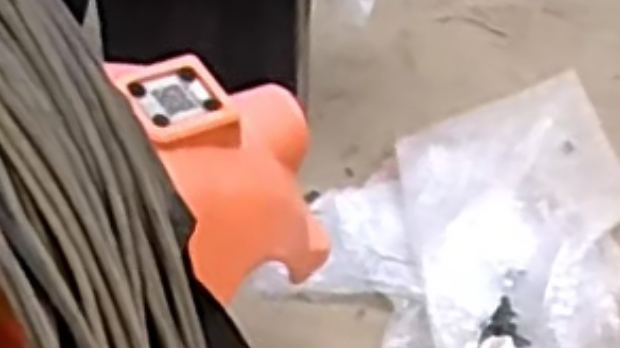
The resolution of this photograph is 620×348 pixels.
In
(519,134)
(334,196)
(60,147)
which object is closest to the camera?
(60,147)

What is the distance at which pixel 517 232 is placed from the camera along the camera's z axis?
114.6 cm

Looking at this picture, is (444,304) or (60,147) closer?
(60,147)

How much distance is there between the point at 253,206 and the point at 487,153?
0.619 meters

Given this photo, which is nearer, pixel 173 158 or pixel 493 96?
pixel 173 158

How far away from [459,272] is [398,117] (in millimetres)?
291

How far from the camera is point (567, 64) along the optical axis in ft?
4.827

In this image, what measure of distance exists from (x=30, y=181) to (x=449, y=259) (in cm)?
76.8

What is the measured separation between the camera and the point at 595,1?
1.597 metres

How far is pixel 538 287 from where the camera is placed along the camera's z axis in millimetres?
1100

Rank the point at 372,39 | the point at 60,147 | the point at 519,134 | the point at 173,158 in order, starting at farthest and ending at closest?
1. the point at 372,39
2. the point at 519,134
3. the point at 173,158
4. the point at 60,147

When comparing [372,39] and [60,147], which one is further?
[372,39]

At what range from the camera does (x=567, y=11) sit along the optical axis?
1.587 m

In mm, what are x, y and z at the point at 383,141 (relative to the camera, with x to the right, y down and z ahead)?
(81, -36, 1325)

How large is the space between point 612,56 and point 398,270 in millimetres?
547

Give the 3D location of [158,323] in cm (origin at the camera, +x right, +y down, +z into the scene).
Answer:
(-5.6, 5.5, 44.3)

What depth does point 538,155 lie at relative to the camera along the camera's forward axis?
1.291 metres

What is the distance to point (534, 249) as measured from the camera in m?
1.133

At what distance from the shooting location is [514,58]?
1.462m

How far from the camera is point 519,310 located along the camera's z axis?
1087 mm

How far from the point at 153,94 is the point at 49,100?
0.297 m

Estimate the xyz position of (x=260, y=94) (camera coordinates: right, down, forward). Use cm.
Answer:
(-3.2, -5.1, 78.0)

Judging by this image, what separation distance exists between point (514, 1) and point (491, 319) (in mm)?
647
